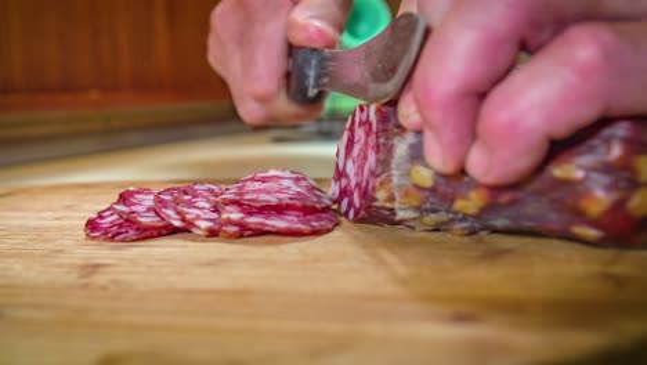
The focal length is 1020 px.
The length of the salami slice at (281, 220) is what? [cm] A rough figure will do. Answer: 5 cm
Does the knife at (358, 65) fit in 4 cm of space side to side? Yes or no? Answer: yes
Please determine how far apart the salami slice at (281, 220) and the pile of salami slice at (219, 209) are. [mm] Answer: 30 mm
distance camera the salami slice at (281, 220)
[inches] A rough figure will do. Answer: 17 in
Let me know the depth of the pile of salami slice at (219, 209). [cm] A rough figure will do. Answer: 44 cm
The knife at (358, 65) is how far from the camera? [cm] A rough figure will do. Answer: 43 cm
